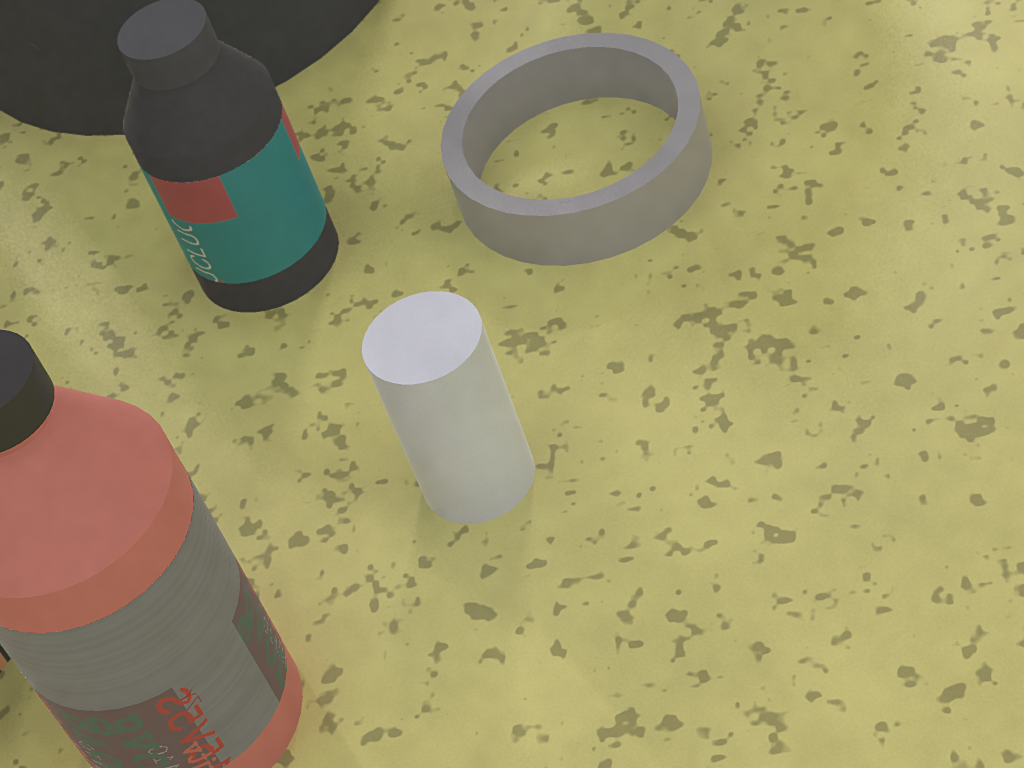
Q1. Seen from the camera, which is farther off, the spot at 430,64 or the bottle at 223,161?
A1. spot at 430,64

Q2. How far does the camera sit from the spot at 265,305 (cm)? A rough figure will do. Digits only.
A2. 74

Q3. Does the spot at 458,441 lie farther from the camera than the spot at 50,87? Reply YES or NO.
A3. NO.

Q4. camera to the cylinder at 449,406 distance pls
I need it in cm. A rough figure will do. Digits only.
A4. 62

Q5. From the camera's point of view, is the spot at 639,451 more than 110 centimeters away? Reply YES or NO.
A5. NO.

